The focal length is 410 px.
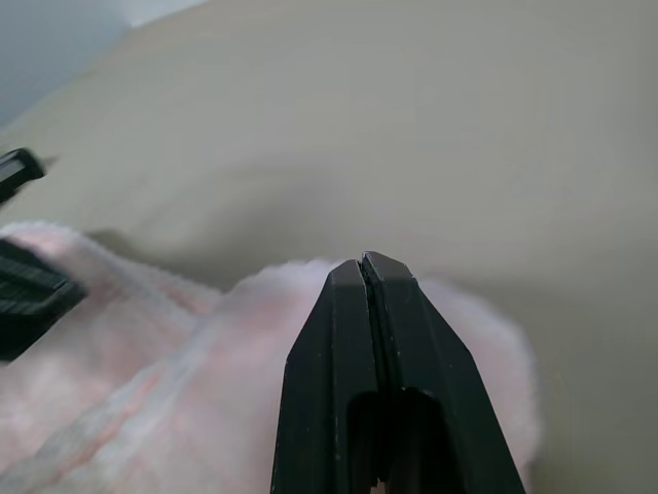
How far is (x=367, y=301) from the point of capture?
7.5 centimetres

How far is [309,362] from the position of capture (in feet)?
0.210

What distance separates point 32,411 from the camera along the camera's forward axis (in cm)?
16.8

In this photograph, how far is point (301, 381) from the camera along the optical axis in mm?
61

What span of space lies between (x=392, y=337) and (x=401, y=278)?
0.016 meters

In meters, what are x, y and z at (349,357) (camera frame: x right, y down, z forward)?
(0.004, 0.017, 0.062)

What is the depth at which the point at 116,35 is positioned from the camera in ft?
2.887

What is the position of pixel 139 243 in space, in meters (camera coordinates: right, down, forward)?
(-0.119, -0.001, 0.256)

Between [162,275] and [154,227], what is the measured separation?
0.066 m

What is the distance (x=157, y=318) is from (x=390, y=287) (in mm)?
137

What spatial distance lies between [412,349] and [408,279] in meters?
0.018

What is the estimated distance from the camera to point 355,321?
69 millimetres

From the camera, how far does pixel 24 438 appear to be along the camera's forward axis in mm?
154

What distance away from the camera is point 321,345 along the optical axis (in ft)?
0.218

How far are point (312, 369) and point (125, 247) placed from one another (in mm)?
235

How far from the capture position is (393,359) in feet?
0.206

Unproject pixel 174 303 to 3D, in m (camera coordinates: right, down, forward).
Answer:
(-0.069, 0.027, 0.185)

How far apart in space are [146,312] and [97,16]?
0.946 meters
